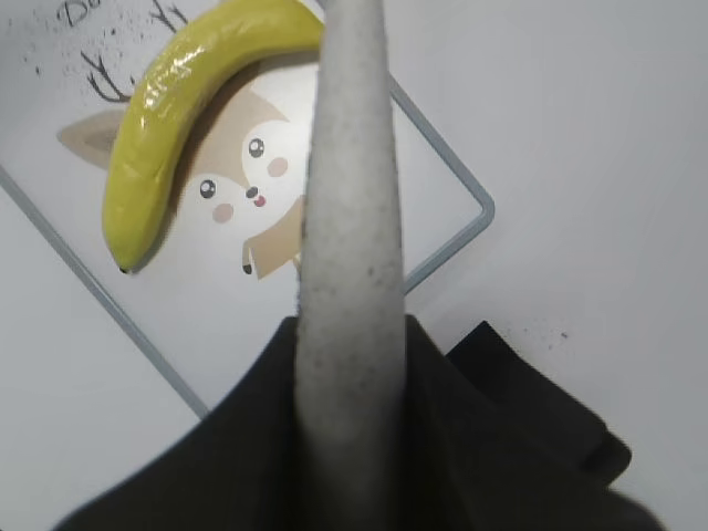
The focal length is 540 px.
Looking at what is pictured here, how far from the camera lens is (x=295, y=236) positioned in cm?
33.1

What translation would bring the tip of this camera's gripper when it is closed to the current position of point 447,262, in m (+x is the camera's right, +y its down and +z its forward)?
(0.057, -0.015, 0.212)

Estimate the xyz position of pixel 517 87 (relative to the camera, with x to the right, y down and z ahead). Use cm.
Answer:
(9.7, -9.4, 32.7)

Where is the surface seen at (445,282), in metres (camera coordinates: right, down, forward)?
(0.055, 0.023, 0.335)

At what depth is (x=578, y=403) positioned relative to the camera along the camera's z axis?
26.0cm

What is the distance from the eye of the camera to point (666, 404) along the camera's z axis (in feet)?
1.113

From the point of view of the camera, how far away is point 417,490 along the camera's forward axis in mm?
83

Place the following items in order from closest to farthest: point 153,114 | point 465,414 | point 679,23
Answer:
point 465,414 → point 153,114 → point 679,23

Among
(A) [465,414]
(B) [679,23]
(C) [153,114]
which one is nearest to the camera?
(A) [465,414]

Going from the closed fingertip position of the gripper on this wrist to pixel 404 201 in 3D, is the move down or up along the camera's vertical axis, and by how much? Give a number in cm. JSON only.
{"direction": "up", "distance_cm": 5.2}

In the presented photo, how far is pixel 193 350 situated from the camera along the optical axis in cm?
33.6

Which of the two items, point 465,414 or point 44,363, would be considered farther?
point 44,363

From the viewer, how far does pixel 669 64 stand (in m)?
0.326

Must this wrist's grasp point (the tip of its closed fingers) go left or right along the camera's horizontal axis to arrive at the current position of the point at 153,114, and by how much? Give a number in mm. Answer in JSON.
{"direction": "left", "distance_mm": 108}

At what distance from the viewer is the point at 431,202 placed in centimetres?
32.8

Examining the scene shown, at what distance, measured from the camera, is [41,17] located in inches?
12.73

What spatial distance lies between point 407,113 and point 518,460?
277mm

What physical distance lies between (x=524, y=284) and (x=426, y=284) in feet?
0.197

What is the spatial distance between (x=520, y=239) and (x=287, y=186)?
0.478ft

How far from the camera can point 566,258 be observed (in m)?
0.332

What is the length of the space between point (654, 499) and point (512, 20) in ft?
1.011

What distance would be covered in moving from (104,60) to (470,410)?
12.75 inches

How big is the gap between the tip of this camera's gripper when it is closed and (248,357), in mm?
229

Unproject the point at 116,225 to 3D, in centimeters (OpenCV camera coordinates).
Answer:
(-13.4, -1.1, 30.6)

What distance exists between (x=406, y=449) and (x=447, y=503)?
0.113 ft

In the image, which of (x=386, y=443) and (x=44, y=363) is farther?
(x=44, y=363)

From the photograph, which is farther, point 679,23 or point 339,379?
point 679,23
